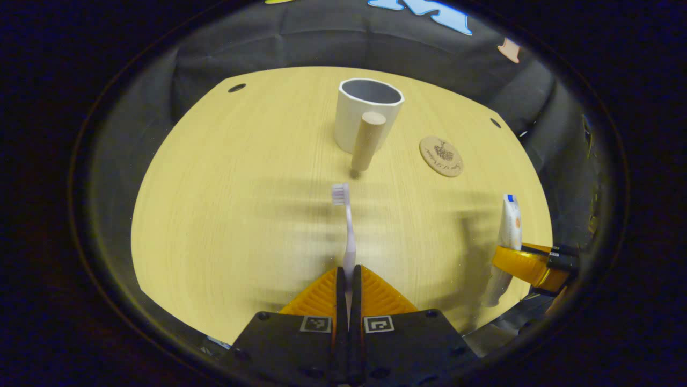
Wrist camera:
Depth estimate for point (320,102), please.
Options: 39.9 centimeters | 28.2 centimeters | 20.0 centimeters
28.2 centimeters
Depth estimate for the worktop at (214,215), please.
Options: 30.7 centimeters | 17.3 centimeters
17.3 centimeters
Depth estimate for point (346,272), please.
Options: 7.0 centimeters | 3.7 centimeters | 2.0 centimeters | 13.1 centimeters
13.1 centimeters
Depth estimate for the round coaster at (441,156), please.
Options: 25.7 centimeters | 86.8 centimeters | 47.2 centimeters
25.7 centimeters
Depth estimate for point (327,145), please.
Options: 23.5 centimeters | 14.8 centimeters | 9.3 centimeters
23.5 centimeters
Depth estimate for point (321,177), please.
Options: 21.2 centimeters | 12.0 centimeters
21.2 centimeters
